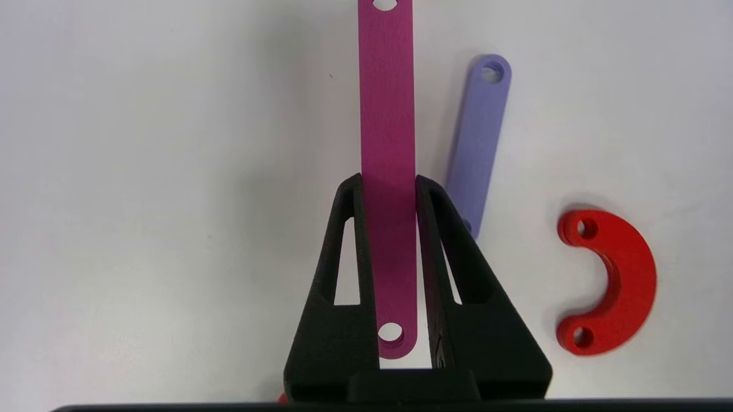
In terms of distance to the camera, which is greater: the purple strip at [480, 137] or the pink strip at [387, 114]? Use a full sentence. For the purple strip at [480, 137] versus the pink strip at [387, 114], the deeper object is the purple strip.
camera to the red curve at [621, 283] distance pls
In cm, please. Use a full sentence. Seen from the camera, the red curve at [621, 283] lies at a depth of 16.8 centimeters.
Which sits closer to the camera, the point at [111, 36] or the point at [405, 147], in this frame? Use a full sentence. Out of the point at [111, 36] and the point at [405, 147], closest to the camera is the point at [405, 147].
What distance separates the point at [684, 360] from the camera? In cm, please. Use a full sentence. The point at [684, 360] lies at roughly 17.7 centimeters from the camera.
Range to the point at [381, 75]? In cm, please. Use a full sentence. The estimated depth of the point at [381, 75] from the camera is 11.3 centimeters.
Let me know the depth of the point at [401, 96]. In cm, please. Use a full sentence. The camera sees the point at [401, 96] at a depth of 11.5 centimeters.
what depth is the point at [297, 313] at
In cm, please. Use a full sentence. Looking through the camera, the point at [297, 313] is about 16.4 centimeters away.
